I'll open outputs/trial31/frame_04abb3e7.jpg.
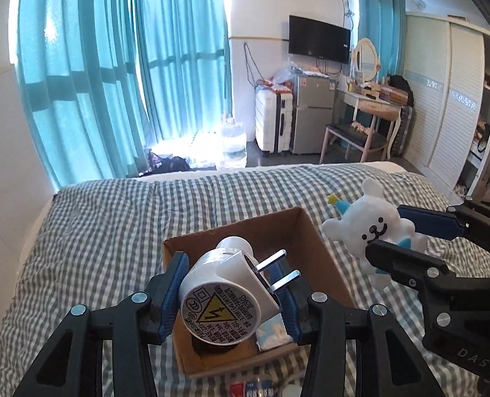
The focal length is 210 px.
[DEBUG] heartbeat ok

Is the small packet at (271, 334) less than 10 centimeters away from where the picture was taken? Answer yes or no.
no
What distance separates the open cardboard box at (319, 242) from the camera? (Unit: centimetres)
28.4 centimeters
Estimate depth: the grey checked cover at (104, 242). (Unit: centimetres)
37.3 centimeters
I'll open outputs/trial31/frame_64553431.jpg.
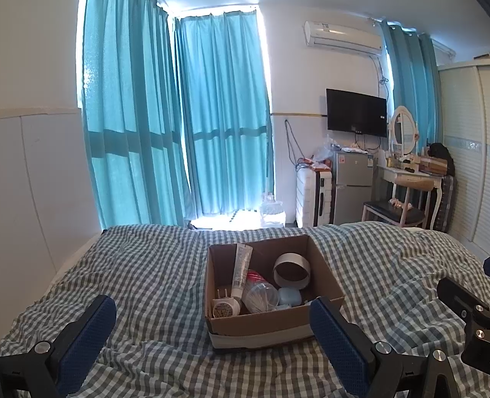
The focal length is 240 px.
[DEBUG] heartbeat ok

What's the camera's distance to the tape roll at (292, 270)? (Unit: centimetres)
50.7 centimeters
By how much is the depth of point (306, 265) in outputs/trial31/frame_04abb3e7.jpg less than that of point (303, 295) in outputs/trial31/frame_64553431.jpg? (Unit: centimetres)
11.7 centimeters
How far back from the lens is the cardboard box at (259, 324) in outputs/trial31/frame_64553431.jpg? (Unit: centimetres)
30.6 centimeters
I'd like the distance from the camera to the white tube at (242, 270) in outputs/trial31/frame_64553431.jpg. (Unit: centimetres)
42.2 centimeters
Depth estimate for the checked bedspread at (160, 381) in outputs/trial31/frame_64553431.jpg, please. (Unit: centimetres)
23.7 centimeters
